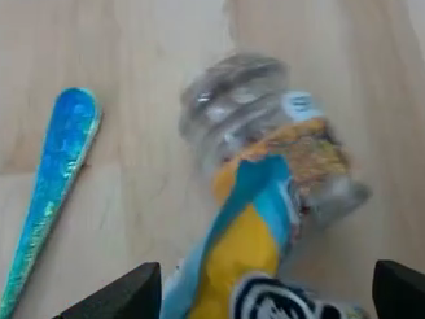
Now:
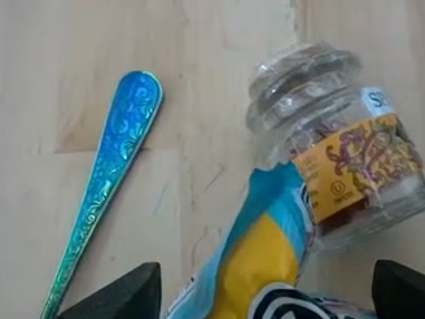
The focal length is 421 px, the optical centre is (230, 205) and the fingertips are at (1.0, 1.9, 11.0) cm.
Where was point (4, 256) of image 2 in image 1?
out of view
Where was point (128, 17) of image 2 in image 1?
[61, 34]
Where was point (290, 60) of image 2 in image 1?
[216, 70]
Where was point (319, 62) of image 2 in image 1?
[244, 70]
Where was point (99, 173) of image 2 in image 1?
[40, 193]
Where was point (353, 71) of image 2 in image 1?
[277, 77]
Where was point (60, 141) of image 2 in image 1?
out of view
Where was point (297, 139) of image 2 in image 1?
[227, 147]
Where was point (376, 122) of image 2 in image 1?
[301, 127]
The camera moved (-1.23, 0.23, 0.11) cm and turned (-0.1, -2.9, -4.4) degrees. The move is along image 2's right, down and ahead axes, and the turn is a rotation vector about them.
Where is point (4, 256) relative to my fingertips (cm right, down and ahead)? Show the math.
Match in image 1: out of view, so can't triangulate
Depth ≈ 14.3 cm
Right of the camera = (x − centre x) × depth ÷ focal length = (4 − 230) × 14.3 ÷ 421 = -7.7 cm
Down from the camera = (y − centre y) × depth ÷ focal length = (256 − 205) × 14.3 ÷ 421 = 1.7 cm
From the fingertips = (right, down, depth) − fingertips = (-7.7, 1.7, 14.3) − (1.0, 1.9, 11.0) = (-8.7, -0.2, 3.3) cm
Between the fingers? no
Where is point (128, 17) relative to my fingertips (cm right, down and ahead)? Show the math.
Match in image 1: (61, 34)
Lens distortion: small
With the camera's turn undone = (61, 34) rotated by (0.1, 2.9, 4.4) degrees = (98, 25)
Disparity in x = 98 − 128 = -30 px
Pixels from centre = 98 − 230 = -132 px
Depth = (focal length × move right − pixels from centre × move ahead) ÷ disparity = (421 × (-1.23) − (-132) × 0.11) ÷ (-30) = (-517.83 − (-14.52)) ÷ (-30) = -503.31 ÷ (-30) = 16.8 cm
Right of the camera = (x − centre x) × depth ÷ focal length = (128 − 230) × 16.8 ÷ 421 = -4.1 cm
Down from the camera = (y − centre y) × depth ÷ focal length = (17 − 205) × 16.8 ÷ 421 = -7.5 cm
From the fingertips = (right, down, depth) − fingertips = (-4.1, -7.5, 16.8) − (1.0, 1.9, 11.0) = (-5.1, -9.4, 5.8) cm
Between the fingers? no
